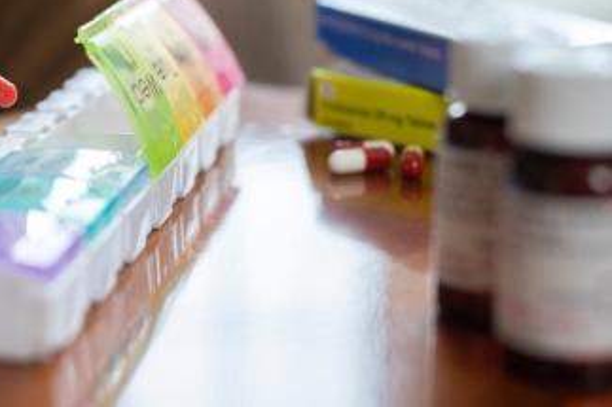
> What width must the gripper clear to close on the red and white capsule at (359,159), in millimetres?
9
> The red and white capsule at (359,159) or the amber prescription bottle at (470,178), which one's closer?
amber prescription bottle
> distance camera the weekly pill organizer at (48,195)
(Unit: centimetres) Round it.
65
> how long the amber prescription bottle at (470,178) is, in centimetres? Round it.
8
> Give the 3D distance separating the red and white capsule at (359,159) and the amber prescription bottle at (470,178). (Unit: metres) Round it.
0.18
